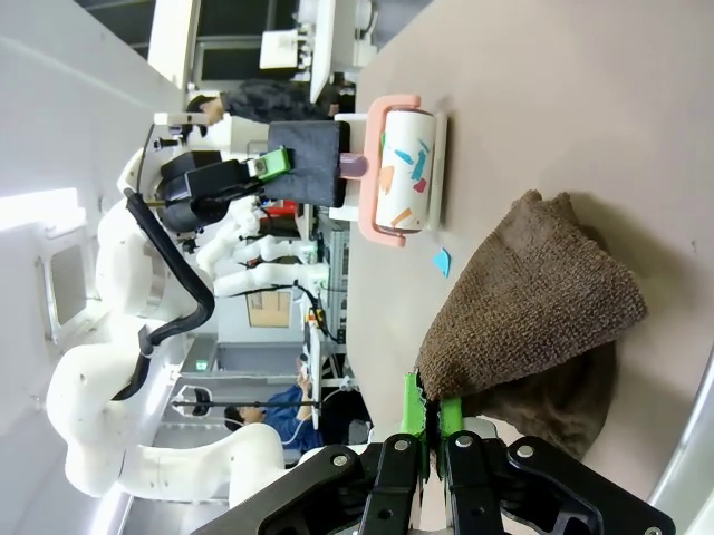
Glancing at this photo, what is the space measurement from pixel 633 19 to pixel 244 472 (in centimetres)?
76.9

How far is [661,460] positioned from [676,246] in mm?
86

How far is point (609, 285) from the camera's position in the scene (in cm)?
11.5

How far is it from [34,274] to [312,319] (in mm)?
1802

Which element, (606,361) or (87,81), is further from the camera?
(87,81)

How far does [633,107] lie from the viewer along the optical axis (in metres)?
0.136

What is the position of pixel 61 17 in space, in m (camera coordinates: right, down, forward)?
(-1.959, -1.776, 1.815)

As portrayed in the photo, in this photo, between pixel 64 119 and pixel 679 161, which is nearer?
pixel 679 161

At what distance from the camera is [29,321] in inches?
75.55

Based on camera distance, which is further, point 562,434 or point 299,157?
point 299,157

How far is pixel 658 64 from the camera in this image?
11.6 cm

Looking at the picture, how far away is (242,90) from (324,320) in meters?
1.336

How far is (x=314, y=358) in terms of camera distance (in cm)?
232.3

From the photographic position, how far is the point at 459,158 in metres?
0.320

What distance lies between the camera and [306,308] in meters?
2.724

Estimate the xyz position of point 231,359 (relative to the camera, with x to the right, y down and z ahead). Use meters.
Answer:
(-1.678, 1.125, 5.481)

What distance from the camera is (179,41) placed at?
4474mm
